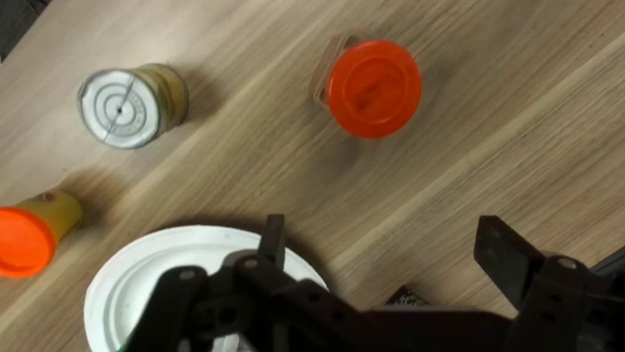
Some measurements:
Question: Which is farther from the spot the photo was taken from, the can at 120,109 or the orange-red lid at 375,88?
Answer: the can

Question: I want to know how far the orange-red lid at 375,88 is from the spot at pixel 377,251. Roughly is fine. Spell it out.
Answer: one hundred eighty-nine millimetres

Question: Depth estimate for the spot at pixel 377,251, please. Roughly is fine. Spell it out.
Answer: three hundred seventeen millimetres

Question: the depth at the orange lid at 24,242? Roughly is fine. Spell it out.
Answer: two hundred forty-three millimetres

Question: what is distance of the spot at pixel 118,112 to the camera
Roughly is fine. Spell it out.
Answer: two hundred four millimetres

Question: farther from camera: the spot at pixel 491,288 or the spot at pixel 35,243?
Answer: the spot at pixel 491,288

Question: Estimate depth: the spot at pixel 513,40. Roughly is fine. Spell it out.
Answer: two hundred sixty millimetres

